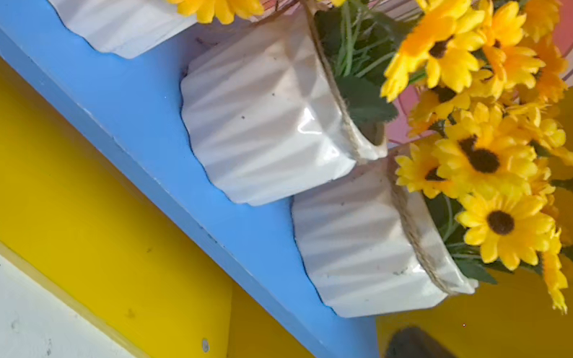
Operator: For this image, determine the depth of point x=211, y=12. Reply in plain English.
Robot: The distance between the lens and point x=211, y=12 is 18.4 cm.
Operator: Distance of point x=86, y=343 from the lens? Reply in plain English.
Robot: The distance between the lens and point x=86, y=343 is 33.4 cm.
Operator: Need depth of point x=541, y=24 from the camera. Reply in plain English.
Robot: The estimated depth of point x=541, y=24 from the camera is 23.3 cm.
Operator: How far away does point x=82, y=39 sit from the point where this was shot? Reply in plain English.
Robot: From the viewpoint of this photo, point x=82, y=39 is 20.1 cm away.
Operator: For the log: distance between point x=255, y=144 and point x=104, y=147? Reply in plain English.
Robot: Going straight from point x=255, y=144 to point x=104, y=147 covers 7.6 cm.
Operator: What distance separates point x=255, y=144 from the camera? Reply in plain English.
Robot: From the viewpoint of this photo, point x=255, y=144 is 24.7 cm away.
